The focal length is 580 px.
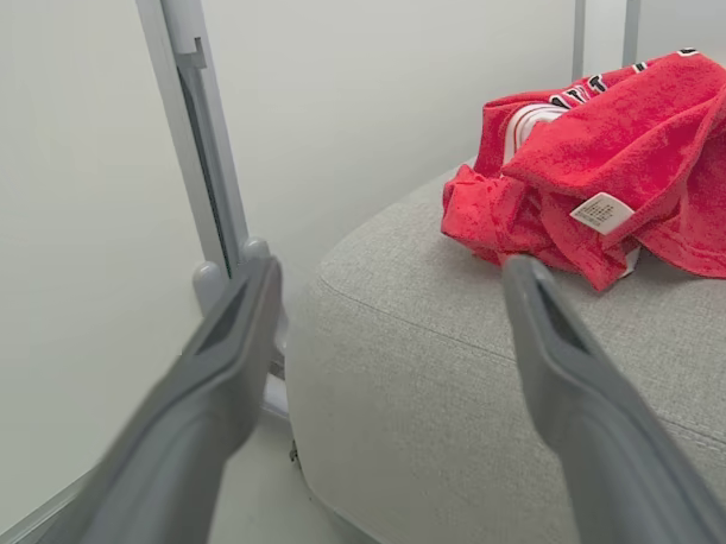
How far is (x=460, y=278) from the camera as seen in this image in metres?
0.421

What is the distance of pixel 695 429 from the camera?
0.294 metres

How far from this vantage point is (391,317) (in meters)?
0.428

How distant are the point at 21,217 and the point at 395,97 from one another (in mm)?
574

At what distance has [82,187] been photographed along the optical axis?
1.984ft

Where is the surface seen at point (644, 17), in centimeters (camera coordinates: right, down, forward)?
(64.6, -58.4, 123.7)

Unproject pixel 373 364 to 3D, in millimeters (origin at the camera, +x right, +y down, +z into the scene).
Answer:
(9, 67, 430)

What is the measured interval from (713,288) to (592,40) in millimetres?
1233

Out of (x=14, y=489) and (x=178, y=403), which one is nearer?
(x=178, y=403)

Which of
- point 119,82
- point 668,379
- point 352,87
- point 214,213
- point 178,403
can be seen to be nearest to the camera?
point 178,403

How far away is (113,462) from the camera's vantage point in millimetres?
71

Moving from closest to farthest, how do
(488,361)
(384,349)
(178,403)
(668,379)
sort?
(178,403)
(668,379)
(488,361)
(384,349)

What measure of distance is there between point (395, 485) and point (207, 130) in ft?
1.518

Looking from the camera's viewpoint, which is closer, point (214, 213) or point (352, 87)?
point (214, 213)

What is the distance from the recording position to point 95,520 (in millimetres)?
65

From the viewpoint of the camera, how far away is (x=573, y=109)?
365 mm

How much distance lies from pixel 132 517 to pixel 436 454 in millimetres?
359

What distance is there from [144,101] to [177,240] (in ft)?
0.542

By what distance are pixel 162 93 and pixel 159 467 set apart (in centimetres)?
63.9

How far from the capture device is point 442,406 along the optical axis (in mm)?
389

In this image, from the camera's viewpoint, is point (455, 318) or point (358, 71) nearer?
point (455, 318)

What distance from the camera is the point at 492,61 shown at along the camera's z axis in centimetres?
112.2

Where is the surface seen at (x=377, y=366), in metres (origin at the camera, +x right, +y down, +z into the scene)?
(0.012, 0.069, 0.429)
